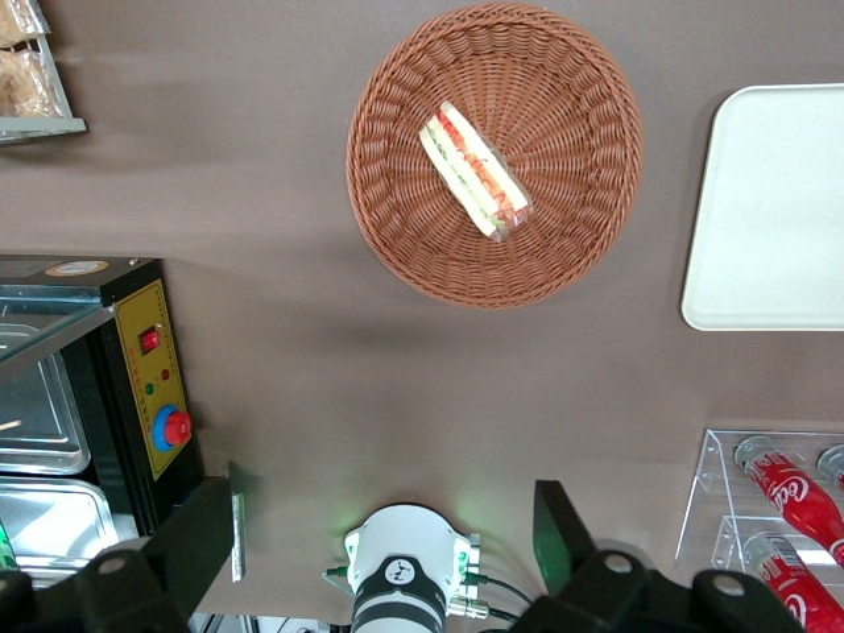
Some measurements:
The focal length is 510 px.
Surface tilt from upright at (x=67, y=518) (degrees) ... 88
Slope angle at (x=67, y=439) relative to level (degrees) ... 5
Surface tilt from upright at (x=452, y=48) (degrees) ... 27
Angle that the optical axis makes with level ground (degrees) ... 68
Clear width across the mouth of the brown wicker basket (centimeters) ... 27.4
